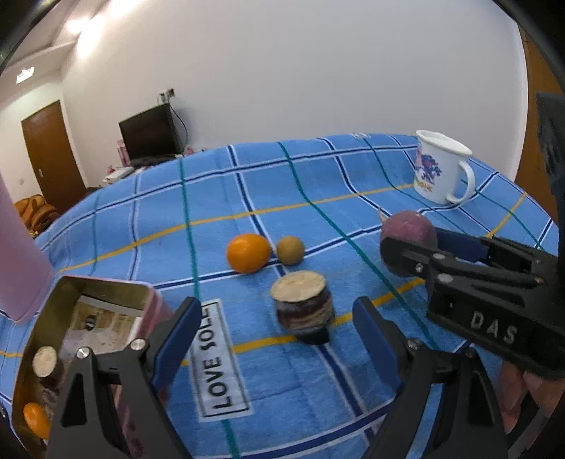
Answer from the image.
Input: I want to know how far the spot at (302, 305) is from the camera.
Output: Around 124 millimetres.
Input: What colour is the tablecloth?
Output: The tablecloth is mainly blue.
Input: Is the small brownish fruit at (290, 250) or is the spot at (382, 196) the farther one from the camera?
Output: It would be the spot at (382, 196).
Input: distance from camera to the spot at (99, 284)?
Output: 140 millimetres.
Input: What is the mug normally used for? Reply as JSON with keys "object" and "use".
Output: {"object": "mug", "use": "drinking hot drinks"}
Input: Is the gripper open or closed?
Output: It is open.
